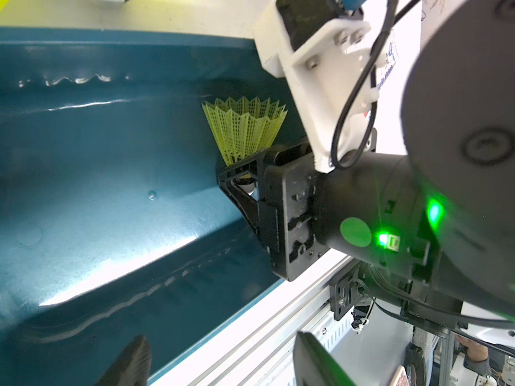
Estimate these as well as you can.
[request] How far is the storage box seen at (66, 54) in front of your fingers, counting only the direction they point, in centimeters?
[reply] 5.8 centimeters
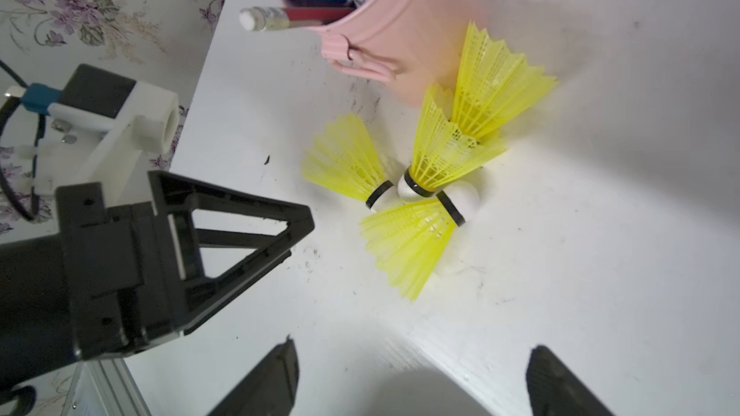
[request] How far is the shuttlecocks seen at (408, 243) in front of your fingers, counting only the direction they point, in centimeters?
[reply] 10.5 centimeters
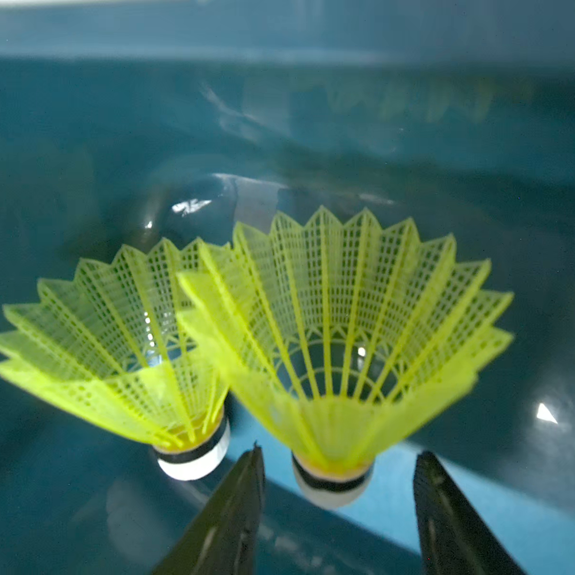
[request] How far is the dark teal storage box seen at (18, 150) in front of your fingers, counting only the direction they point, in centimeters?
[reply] 1.9 centimeters
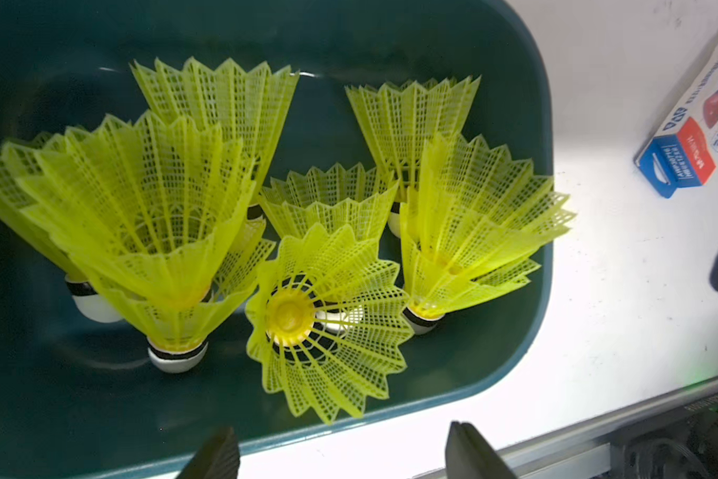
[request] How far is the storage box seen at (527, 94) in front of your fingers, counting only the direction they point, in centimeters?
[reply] 10.5 centimeters
